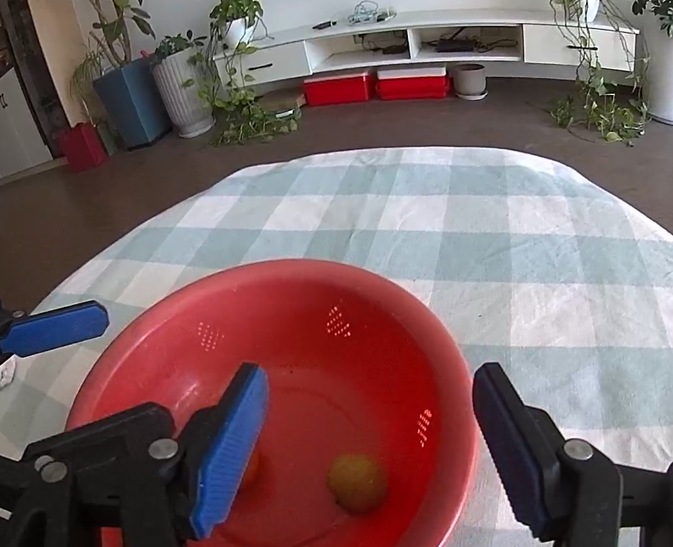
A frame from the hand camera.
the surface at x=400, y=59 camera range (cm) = 166.3
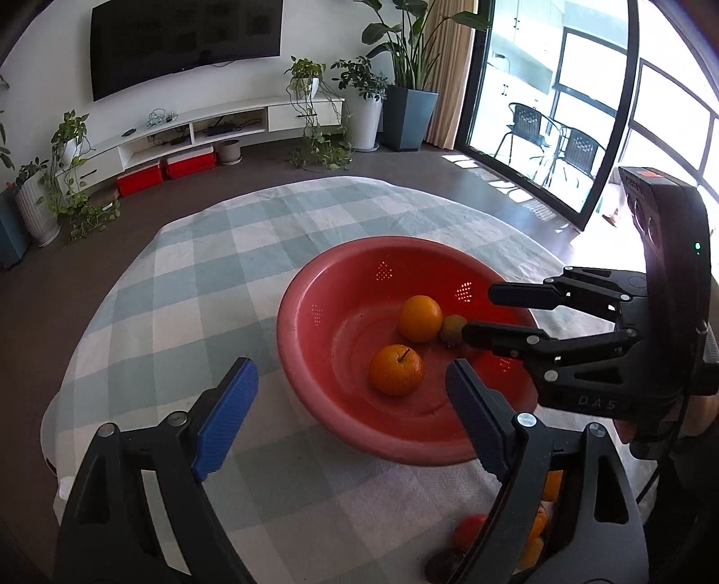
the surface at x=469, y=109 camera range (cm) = 202.7
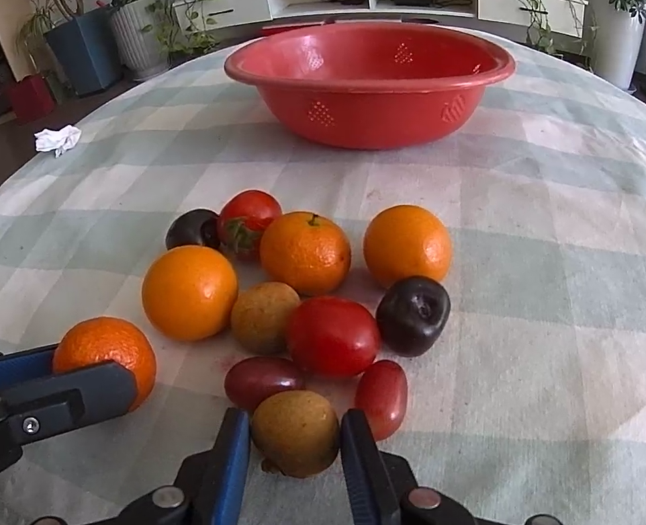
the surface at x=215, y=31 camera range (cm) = 197.8
